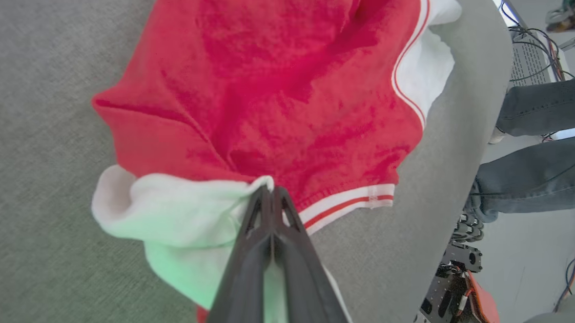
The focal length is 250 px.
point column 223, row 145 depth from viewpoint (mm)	138
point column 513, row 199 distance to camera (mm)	588
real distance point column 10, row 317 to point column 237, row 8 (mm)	193
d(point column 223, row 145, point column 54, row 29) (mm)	113
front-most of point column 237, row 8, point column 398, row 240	point column 237, row 8
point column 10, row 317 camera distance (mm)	97
